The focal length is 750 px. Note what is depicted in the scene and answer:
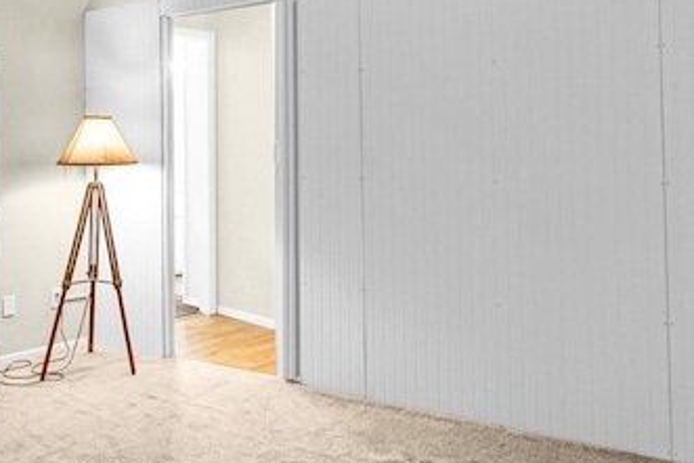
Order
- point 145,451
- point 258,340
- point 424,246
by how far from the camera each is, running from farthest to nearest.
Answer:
point 258,340 → point 424,246 → point 145,451

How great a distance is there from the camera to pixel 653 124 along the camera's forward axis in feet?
9.84

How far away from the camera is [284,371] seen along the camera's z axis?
3.88 meters

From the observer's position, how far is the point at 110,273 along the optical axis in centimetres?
448

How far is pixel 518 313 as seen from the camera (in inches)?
129

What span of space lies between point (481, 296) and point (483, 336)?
172mm

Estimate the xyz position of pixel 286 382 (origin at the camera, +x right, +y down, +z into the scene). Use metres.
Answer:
(-0.32, 0.78, 3.87)

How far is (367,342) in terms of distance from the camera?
3622 millimetres

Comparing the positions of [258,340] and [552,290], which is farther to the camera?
[258,340]

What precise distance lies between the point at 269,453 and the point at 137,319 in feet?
5.46

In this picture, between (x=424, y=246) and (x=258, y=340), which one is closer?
(x=424, y=246)

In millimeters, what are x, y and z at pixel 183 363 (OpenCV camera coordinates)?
(-939, 756, 4197)

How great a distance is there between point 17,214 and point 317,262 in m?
1.74

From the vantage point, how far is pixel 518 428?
130 inches

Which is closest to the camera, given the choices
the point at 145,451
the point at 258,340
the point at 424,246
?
the point at 145,451

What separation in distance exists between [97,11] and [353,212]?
6.80 feet

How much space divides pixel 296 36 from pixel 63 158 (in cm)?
139

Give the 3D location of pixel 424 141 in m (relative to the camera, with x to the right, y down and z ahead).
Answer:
(0.33, -0.40, 3.42)

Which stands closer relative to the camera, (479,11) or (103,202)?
(479,11)

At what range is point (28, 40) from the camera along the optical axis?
4.00m

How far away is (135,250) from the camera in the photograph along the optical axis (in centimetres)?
426

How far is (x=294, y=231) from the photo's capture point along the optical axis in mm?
3805

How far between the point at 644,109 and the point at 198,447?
2165mm
